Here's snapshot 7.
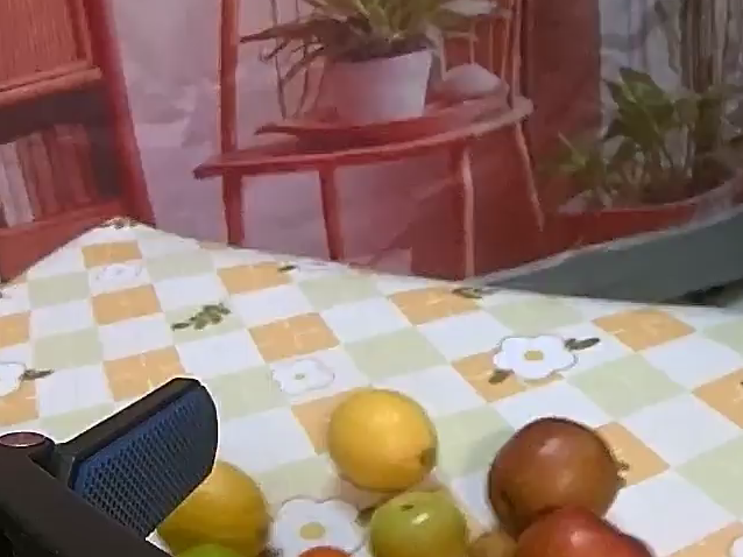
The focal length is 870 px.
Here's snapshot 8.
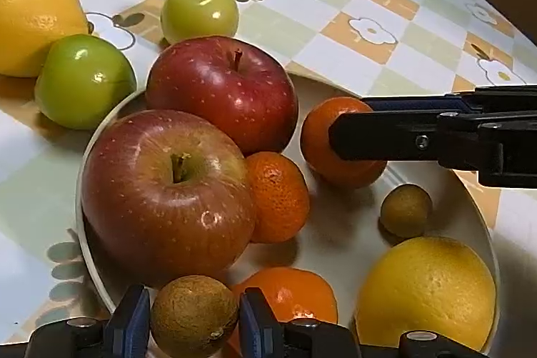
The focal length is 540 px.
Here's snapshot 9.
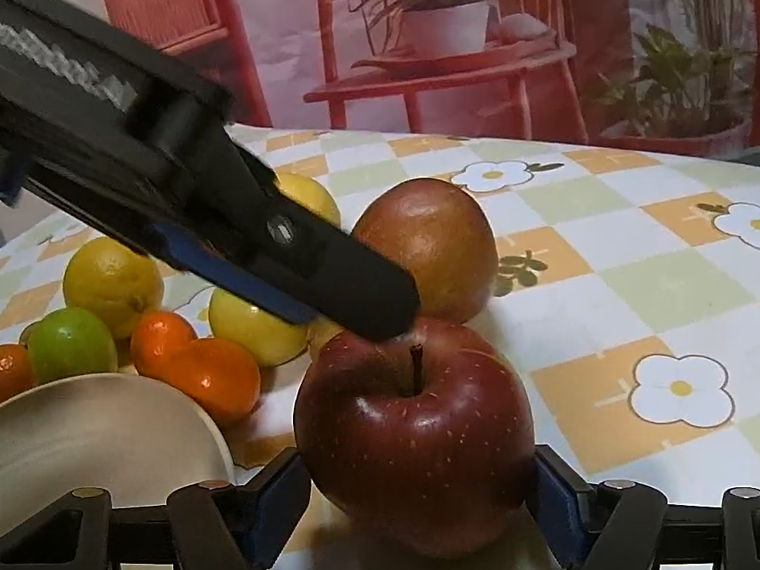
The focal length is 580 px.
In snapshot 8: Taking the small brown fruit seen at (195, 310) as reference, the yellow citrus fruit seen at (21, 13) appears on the left side in the photo.
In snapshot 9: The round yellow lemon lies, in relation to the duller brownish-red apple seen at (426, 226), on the left side of it in the image.
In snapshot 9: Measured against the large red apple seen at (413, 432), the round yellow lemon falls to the left in the image.
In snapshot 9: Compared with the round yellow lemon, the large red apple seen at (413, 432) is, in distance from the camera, closer.
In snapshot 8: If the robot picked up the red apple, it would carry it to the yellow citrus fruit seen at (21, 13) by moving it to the left in the frame.
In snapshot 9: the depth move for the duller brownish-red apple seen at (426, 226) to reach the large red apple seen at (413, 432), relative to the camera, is closer
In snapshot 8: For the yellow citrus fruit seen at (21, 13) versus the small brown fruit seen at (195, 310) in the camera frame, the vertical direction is up.
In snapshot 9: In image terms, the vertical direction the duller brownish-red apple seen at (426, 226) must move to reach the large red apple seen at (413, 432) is down.
